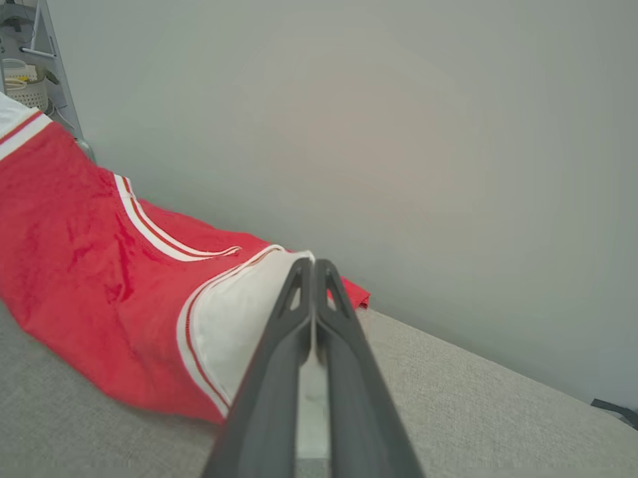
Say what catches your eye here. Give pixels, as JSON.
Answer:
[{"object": "basket", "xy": [19, 74]}]

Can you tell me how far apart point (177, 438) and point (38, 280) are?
0.549ft

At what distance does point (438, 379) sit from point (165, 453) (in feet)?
0.741

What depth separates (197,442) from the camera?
0.682 ft

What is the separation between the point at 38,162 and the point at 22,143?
18 millimetres

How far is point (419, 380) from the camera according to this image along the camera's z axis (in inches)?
11.36

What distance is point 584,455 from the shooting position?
0.271 metres

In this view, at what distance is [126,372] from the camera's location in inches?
8.63

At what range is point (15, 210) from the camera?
244mm

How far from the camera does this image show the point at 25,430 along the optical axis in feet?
0.619

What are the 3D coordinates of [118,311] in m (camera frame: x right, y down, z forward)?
(-0.156, 0.057, 0.244)

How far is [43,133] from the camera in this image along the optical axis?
10.43 inches

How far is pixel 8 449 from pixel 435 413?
29.7cm

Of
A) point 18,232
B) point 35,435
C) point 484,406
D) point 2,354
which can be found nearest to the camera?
point 35,435

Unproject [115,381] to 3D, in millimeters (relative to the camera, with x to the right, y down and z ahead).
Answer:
(-142, 100, 218)

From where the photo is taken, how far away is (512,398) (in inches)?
11.76

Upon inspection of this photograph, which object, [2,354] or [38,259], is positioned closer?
[2,354]
